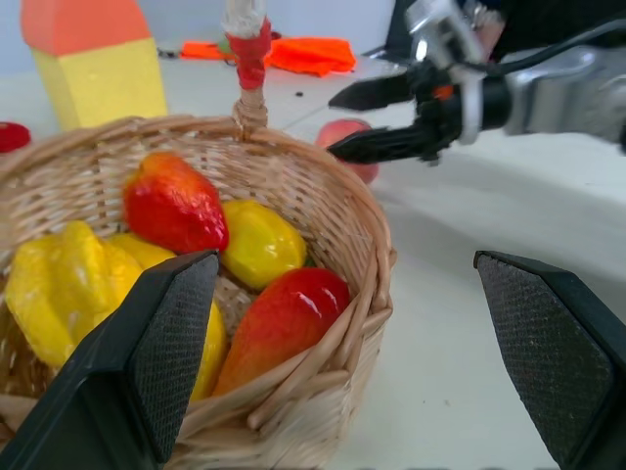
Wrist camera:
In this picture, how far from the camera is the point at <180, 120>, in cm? 22.9 cm
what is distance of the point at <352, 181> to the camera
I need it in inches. 8.0 in
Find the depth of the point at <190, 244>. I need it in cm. 22.3 cm
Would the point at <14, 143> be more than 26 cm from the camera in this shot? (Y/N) Y
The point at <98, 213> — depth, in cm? 23.3 cm
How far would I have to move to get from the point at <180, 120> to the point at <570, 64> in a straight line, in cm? 25.8 cm
